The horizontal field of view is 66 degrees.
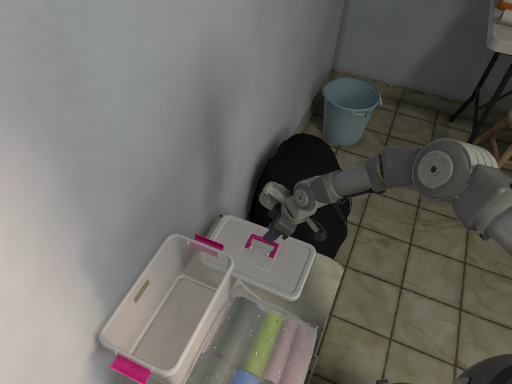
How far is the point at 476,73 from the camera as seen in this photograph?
2.11 m

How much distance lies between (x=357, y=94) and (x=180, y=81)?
1.53 metres

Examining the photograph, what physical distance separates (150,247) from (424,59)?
1.92 metres

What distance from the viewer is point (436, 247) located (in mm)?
1701

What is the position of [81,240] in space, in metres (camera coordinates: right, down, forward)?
(-0.291, 0.081, 0.655)

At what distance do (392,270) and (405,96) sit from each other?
3.942ft

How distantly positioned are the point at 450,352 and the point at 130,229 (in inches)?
48.68

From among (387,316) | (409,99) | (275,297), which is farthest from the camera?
(409,99)

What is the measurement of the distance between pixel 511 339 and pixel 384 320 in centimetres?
46.2

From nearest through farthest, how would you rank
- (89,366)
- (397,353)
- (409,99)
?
(89,366)
(397,353)
(409,99)

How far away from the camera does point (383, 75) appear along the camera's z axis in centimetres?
232.5

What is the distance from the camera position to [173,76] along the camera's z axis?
0.76m

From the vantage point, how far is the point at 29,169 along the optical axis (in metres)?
0.51

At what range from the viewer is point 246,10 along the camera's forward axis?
971mm

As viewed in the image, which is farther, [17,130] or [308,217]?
[308,217]

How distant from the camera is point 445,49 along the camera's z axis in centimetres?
208.6

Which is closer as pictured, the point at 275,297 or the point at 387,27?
the point at 275,297

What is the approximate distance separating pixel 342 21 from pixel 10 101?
209.5 cm

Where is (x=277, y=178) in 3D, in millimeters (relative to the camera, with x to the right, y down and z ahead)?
(78, -49, 1421)

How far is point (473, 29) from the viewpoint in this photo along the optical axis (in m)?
1.97

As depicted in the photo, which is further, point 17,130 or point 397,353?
point 397,353

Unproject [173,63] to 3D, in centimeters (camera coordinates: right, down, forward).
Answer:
(-15.6, -24.2, 74.1)

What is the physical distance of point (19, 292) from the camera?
561 mm
